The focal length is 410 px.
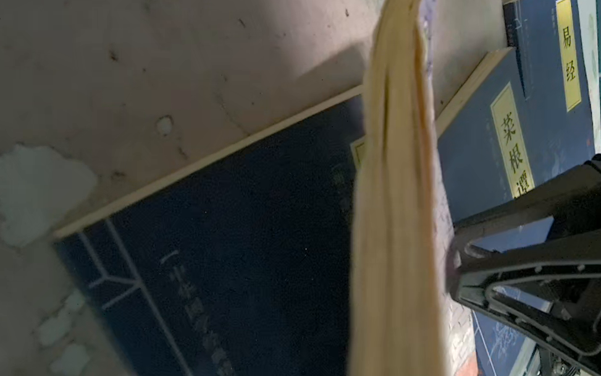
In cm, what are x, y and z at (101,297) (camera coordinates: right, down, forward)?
(-4.3, 2.4, 10.7)

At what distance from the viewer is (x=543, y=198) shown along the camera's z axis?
0.159 metres

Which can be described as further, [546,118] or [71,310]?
[546,118]

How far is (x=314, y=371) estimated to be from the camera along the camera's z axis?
0.151 m

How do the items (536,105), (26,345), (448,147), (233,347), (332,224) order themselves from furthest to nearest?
1. (536,105)
2. (448,147)
3. (332,224)
4. (233,347)
5. (26,345)

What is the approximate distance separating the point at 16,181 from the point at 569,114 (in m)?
0.394

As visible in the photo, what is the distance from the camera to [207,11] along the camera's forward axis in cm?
13.3

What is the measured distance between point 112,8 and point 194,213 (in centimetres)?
5.1

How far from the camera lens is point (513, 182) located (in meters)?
0.263

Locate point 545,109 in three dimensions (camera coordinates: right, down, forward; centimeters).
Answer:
(20.5, -6.1, 31.4)

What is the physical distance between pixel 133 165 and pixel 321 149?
0.056 metres

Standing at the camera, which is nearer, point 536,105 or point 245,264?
point 245,264

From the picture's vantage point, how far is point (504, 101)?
0.247m

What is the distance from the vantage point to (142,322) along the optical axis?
11.3 centimetres

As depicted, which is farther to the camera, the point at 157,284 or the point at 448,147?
the point at 448,147

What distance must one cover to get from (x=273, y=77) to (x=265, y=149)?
0.093 feet

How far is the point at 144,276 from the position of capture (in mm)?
113

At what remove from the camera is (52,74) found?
11.0 centimetres

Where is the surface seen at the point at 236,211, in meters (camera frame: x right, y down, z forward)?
(-0.017, 0.007, 0.129)

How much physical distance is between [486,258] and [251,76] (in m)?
0.106

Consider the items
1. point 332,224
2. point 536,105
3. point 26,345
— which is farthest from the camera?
point 536,105

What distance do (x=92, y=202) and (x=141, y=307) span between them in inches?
1.06

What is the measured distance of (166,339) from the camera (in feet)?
0.384
